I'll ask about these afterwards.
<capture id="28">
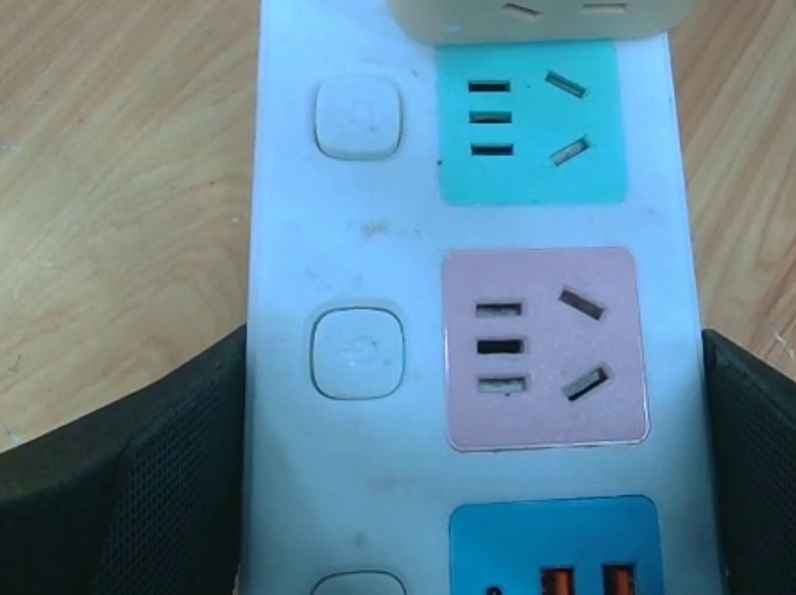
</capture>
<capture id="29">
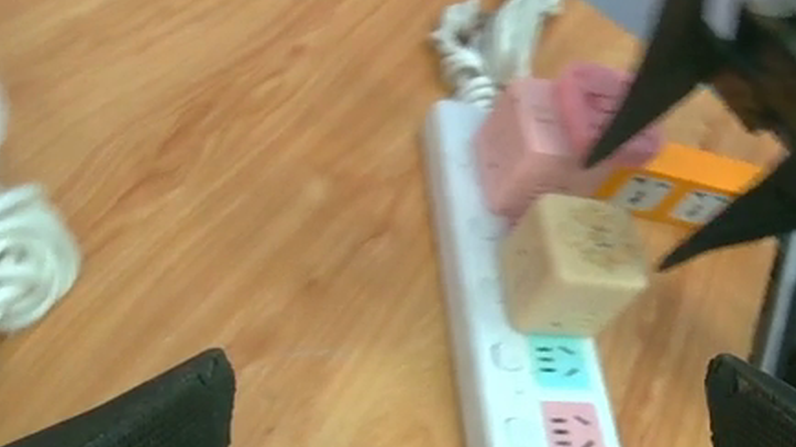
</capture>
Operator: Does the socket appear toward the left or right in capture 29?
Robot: right
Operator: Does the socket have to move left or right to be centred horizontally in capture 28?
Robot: left
